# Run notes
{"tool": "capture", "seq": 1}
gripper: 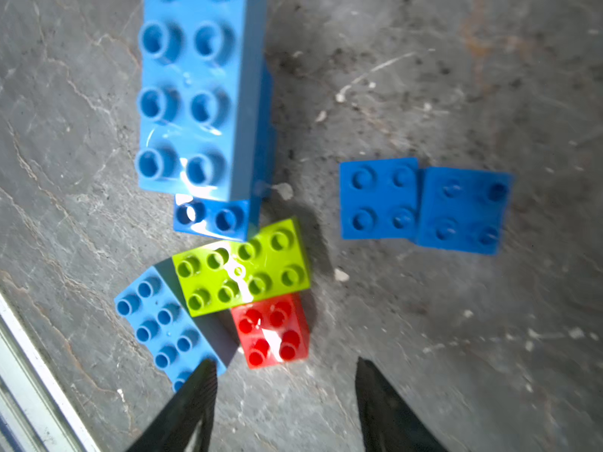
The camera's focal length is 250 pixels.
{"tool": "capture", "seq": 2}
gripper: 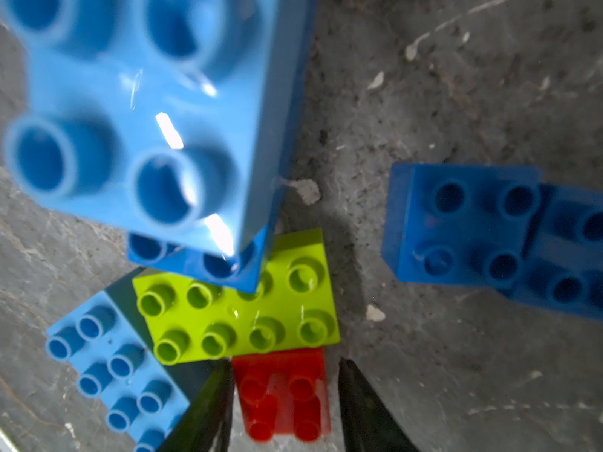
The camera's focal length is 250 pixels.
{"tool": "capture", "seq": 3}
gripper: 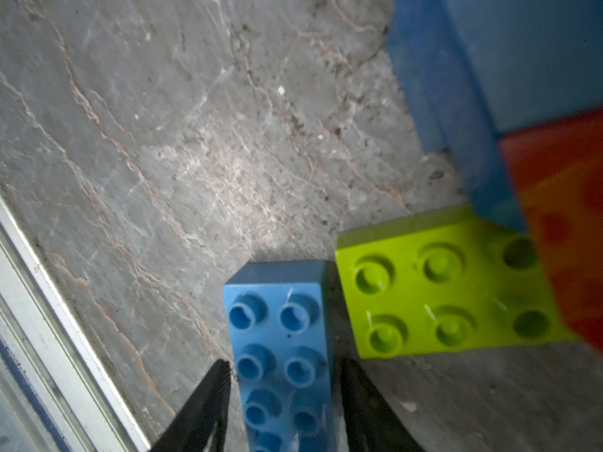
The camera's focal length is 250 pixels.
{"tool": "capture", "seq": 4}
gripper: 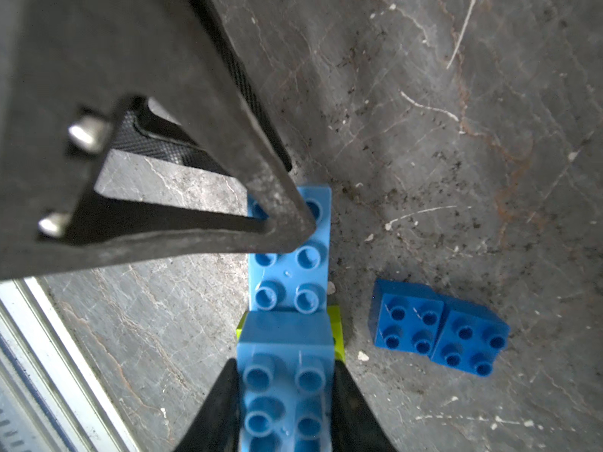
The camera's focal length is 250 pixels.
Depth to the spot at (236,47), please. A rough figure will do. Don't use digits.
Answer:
five inches
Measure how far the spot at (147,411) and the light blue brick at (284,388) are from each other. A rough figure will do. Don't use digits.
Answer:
seven inches
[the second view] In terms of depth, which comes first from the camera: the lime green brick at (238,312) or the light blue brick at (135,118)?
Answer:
the light blue brick
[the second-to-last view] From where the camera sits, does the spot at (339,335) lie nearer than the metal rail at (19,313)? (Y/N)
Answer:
Y
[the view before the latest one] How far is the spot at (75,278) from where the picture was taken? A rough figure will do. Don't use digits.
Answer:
five inches
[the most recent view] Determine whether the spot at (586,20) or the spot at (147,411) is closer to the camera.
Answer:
the spot at (586,20)
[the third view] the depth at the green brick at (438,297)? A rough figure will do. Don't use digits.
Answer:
three inches
